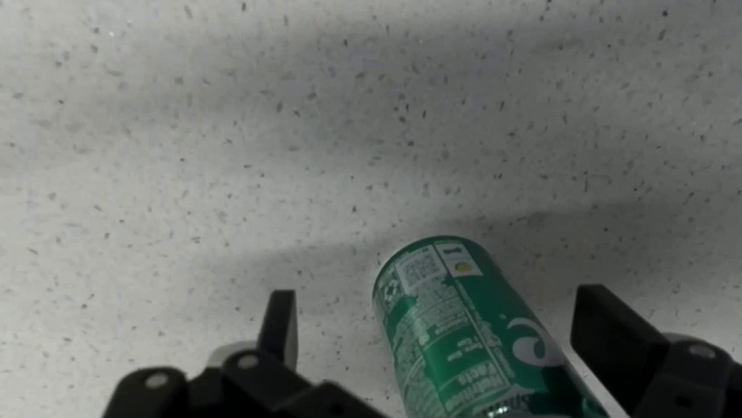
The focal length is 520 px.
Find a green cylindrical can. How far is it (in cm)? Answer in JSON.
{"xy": [482, 366], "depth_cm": 15.5}
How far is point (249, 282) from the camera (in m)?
0.22
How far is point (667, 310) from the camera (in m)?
0.26
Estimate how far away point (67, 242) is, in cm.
20.1
